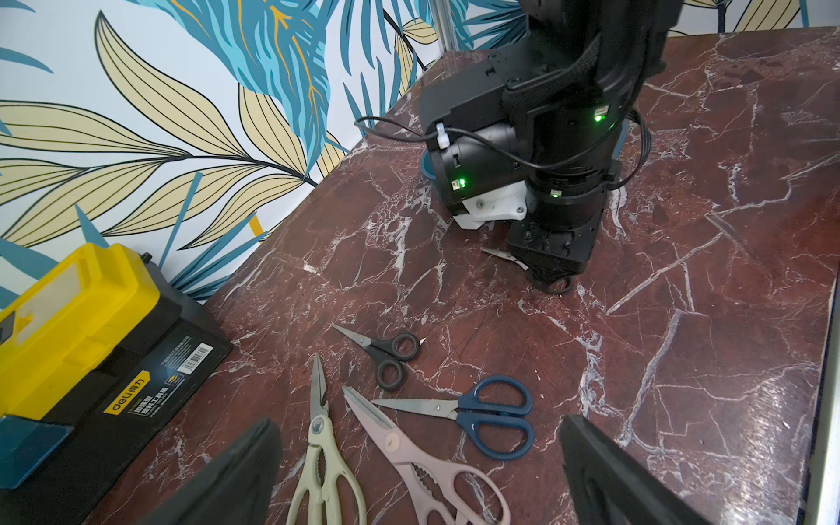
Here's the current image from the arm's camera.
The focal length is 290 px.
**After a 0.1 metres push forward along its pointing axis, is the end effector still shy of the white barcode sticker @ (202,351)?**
Yes.

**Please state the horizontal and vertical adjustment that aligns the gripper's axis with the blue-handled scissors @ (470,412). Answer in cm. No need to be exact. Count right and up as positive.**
[5, -17]

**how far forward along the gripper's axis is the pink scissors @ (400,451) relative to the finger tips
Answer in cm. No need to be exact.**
11

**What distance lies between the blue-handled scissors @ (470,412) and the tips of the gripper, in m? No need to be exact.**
0.22

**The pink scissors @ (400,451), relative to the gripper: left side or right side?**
left

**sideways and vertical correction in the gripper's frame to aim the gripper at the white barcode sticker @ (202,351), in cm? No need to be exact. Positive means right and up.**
[-30, -20]

